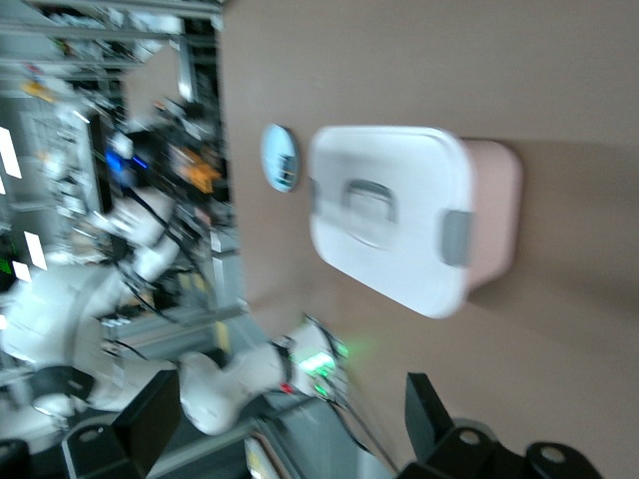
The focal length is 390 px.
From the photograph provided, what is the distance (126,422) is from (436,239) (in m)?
0.405

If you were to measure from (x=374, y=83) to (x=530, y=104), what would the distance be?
31.6cm

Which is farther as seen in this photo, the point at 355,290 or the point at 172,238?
the point at 355,290

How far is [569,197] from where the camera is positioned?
46.7 centimetres

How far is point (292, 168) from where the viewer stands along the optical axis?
104.6cm

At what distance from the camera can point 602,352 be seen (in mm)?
468

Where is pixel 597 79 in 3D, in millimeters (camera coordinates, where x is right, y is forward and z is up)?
(302, 420, 178)

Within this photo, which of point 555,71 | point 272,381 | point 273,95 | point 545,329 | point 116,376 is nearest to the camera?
point 555,71

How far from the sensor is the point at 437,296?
48.2 cm

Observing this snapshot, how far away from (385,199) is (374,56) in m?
0.339

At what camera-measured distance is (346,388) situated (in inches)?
40.98

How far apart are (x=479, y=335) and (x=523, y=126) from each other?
32.9 centimetres

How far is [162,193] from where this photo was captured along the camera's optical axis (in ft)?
1.434

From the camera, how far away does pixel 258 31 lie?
3.595 ft

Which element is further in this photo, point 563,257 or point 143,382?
point 143,382

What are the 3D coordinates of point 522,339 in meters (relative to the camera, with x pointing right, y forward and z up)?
(0.292, 0.558, -0.144)

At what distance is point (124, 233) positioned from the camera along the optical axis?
448 millimetres

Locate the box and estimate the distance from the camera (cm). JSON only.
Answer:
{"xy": [389, 215], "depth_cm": 52.6}
